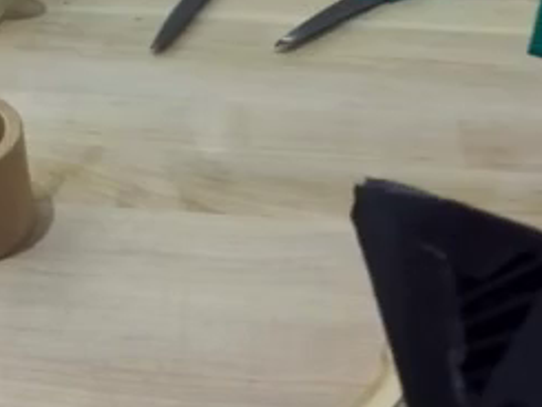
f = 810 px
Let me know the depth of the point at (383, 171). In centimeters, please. Approx. 43.7 cm.
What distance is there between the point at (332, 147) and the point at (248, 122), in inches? Approx. 1.9 in.
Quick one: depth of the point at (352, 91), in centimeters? Approx. 48.5 cm.
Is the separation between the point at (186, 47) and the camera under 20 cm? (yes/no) No.
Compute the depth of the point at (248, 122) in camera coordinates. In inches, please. Approx. 18.0 in.
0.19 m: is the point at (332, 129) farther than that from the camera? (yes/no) Yes.
